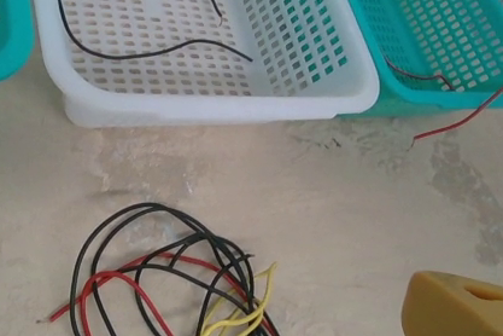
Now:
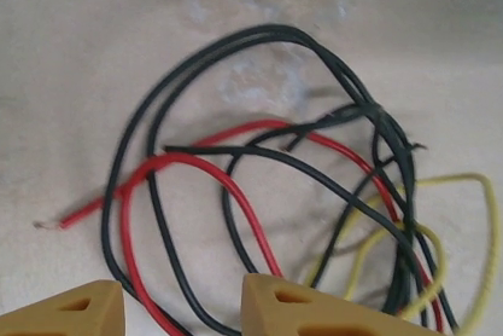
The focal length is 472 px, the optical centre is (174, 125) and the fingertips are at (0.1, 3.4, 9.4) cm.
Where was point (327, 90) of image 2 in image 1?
[188, 232]
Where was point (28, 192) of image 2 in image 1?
[32, 305]
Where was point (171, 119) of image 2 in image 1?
[102, 259]
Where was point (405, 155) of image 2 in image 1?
[242, 262]
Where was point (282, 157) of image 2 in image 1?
[165, 268]
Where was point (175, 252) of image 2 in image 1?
[113, 329]
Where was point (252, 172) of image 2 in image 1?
[152, 282]
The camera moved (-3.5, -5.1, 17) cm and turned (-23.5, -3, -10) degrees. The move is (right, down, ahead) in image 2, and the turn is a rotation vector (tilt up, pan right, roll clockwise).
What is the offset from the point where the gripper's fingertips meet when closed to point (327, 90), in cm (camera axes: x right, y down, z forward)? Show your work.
In image 1: (188, 232)
Lens distortion: small
Without the rotation = (188, 232) rotated by (23.5, 3, 10) degrees = (211, 40)
Parallax in x = 211 - 327 = -116 px
Pixels from centre = 211 - 174 = 37 px
Depth = (focal length * move right - pixels from centre * move ahead) / parallax = (472 * (-3.5) - 37 * 17) / (-116) = (-1652 - 629) / (-116) = -2281 / (-116) = 19.7 cm
Right of the camera = (x - centre x) * depth / focal length = (327 - 174) * 19.7 / 472 = 6.4 cm
Down from the camera = (y - centre y) * depth / focal length = (90 - 125) * 19.7 / 472 = -1.5 cm
Offset = (right, down, depth) - fingertips = (6.4, -1.5, 19.7) - (0.1, 3.4, 9.4) = (6.3, -4.9, 10.3) cm
Between the fingers? no
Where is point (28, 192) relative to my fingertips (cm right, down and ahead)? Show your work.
In image 1: (32, 305)
Lens distortion: small
Without the rotation = (32, 305) rotated by (23.5, 3, 10) degrees = (55, 80)
Parallax in y = 80 - 192 = -112 px
Pixels from centre = 80 - 125 = -45 px
Depth = (focal length * move down - pixels from centre * move ahead) / parallax = (472 * (-5.1) - (-45) * 17) / (-112) = (-2407.2 - (-765)) / (-112) = -1642.2 / (-112) = 14.7 cm
Right of the camera = (x - centre x) * depth / focal length = (28 - 174) * 14.7 / 472 = -4.5 cm
Down from the camera = (y - centre y) * depth / focal length = (192 - 125) * 14.7 / 472 = 2.1 cm
Offset = (right, down, depth) - fingertips = (-4.5, 2.1, 14.7) - (0.1, 3.4, 9.4) = (-4.6, -1.3, 5.3) cm
Between the fingers? no
